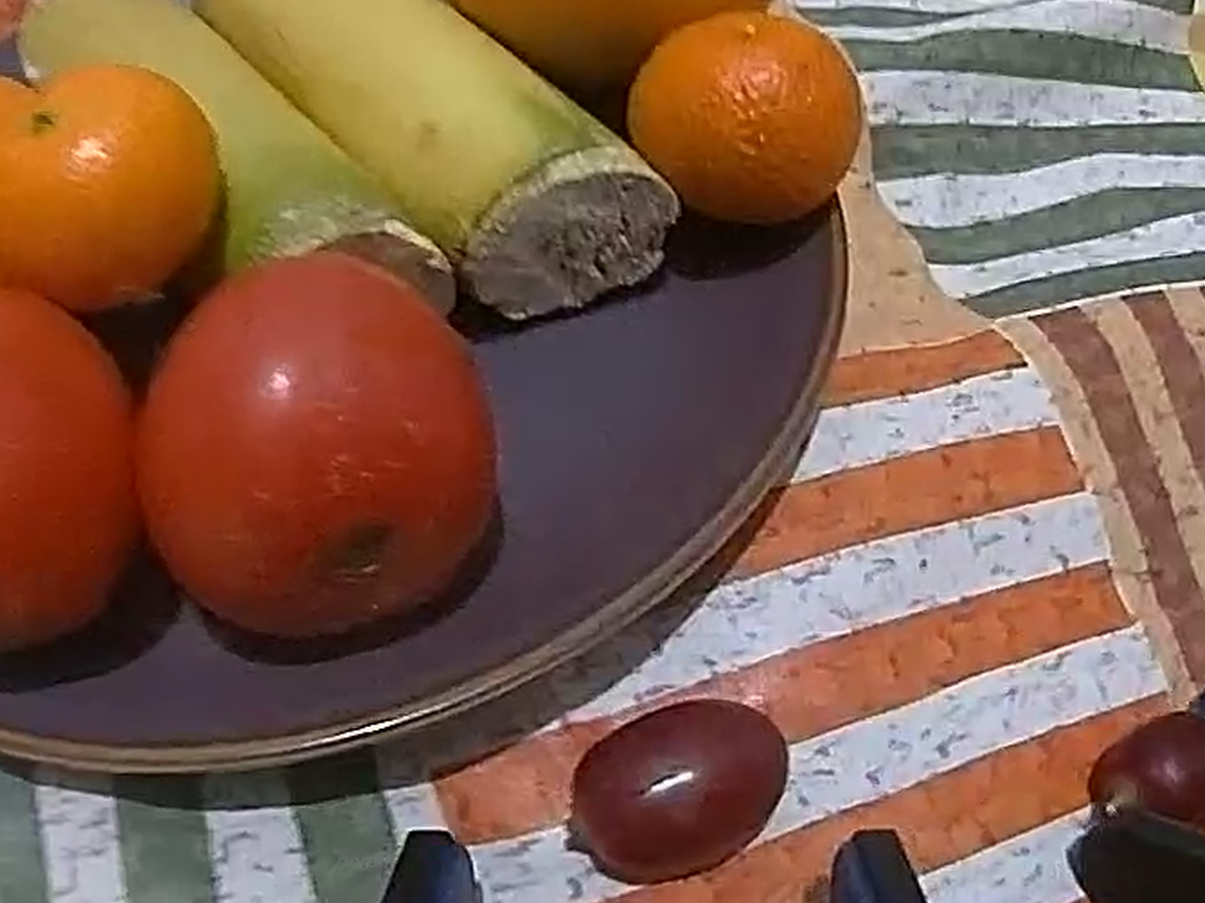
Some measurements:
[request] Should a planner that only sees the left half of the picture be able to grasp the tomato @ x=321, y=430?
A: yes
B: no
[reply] A
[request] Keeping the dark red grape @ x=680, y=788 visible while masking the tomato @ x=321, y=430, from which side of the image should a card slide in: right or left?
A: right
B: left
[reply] B
